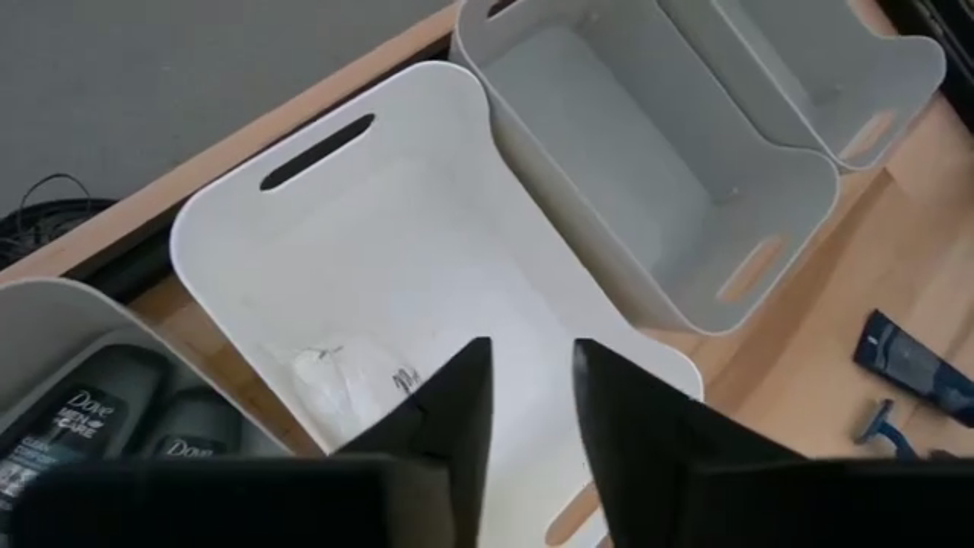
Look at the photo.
On the wrist camera, does the arm need to shift up or down to be pointed dead at the white packet at column 338, row 382?
Camera frame says down.

How far does the hand have to reach forward to get level with the white packet at column 338, row 382, in centimeters?
Close to 5.3 centimetres.

Is the white packet at column 338, row 382 right of the gripper or left of it?
Left, judging by the image.

